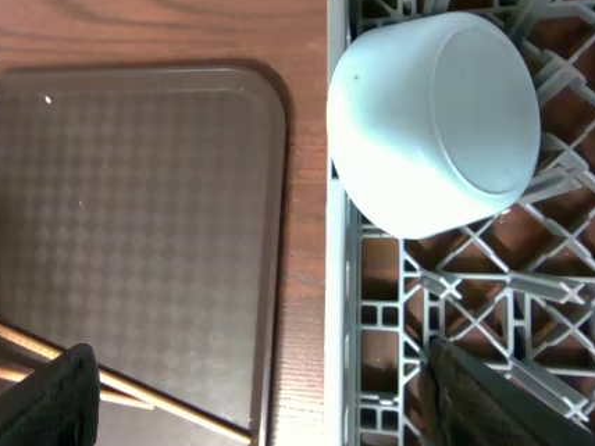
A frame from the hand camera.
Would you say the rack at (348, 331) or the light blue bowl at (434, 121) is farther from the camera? the rack
